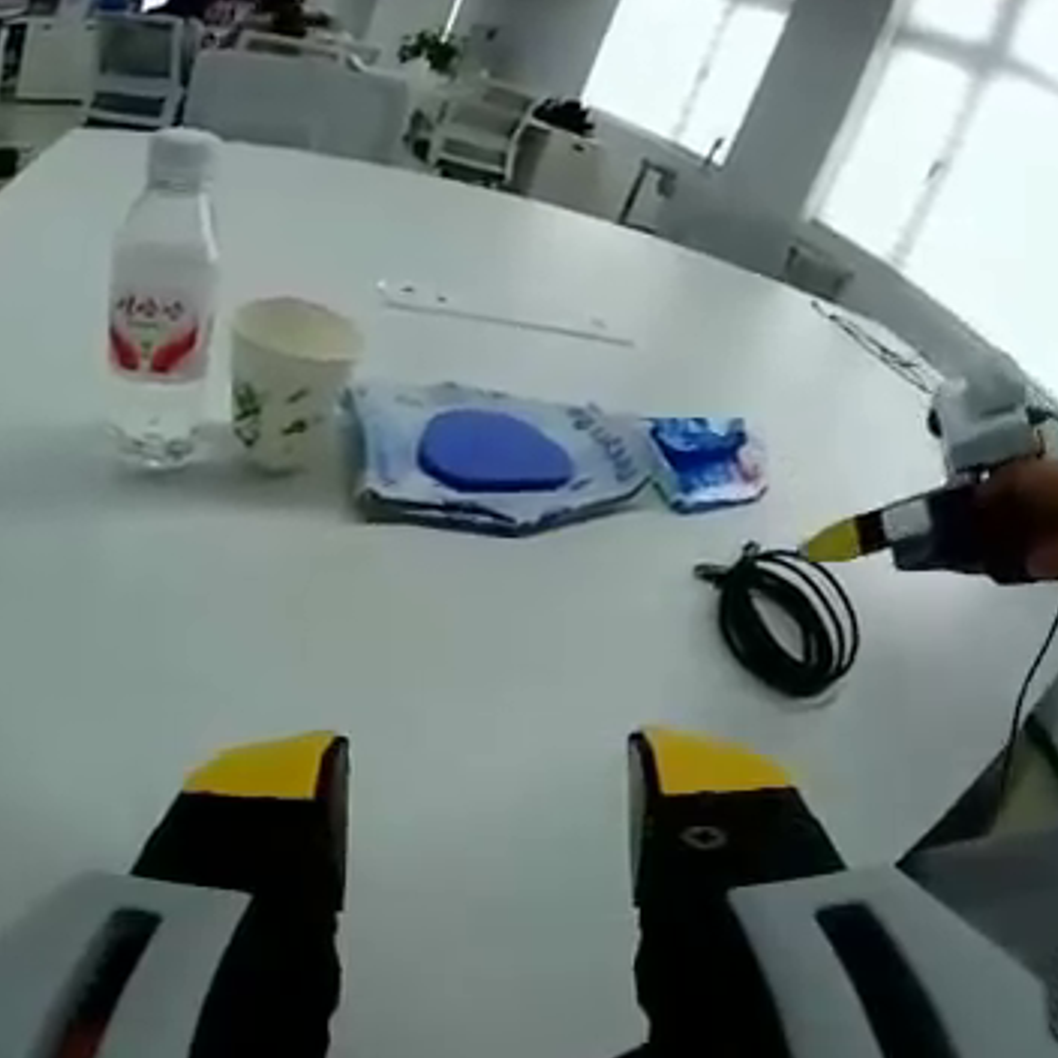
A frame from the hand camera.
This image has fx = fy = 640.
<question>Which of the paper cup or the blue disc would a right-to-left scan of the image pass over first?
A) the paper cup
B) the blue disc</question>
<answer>B) the blue disc</answer>
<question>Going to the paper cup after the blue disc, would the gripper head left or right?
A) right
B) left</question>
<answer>B) left</answer>
